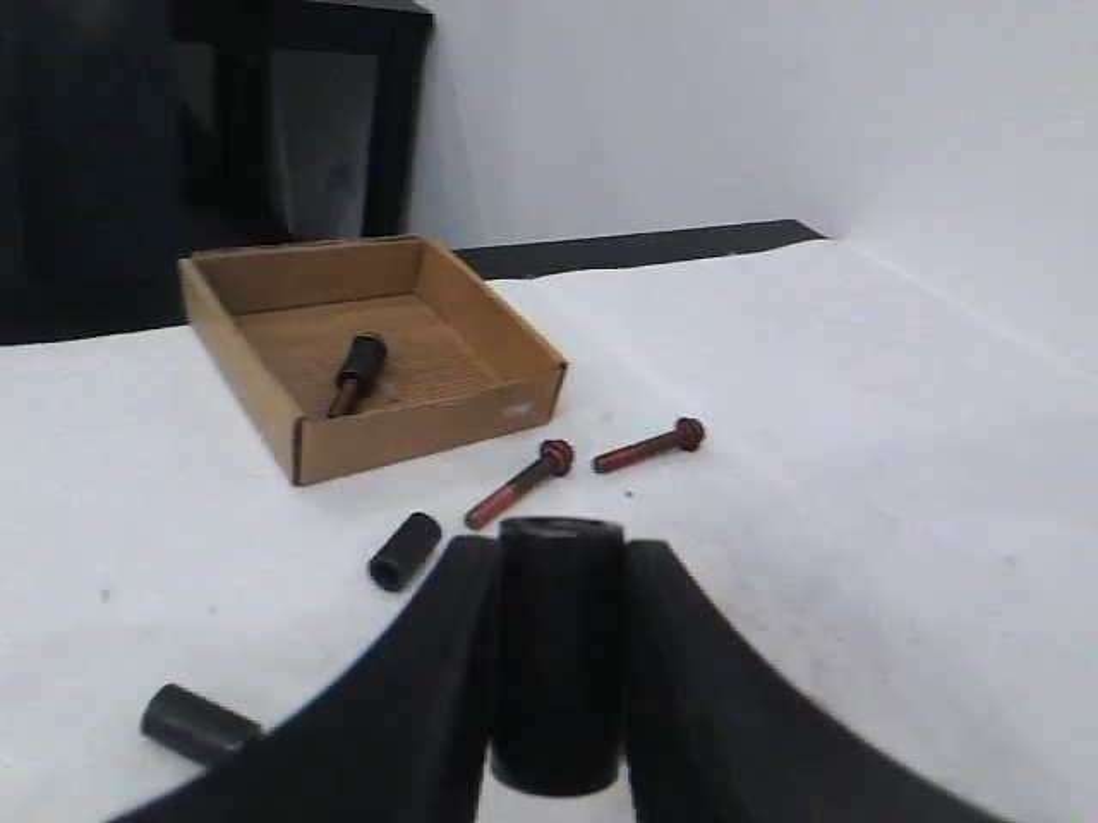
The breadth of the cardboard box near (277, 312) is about 158 millimeters.
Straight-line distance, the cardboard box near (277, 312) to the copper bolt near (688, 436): 251 millimeters.
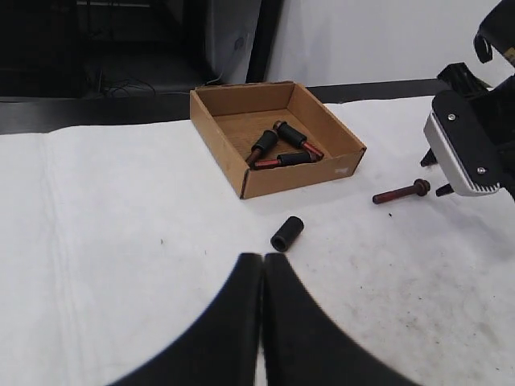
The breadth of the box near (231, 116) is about 160 millimeters.
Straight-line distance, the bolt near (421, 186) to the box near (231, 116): 245 millimeters.
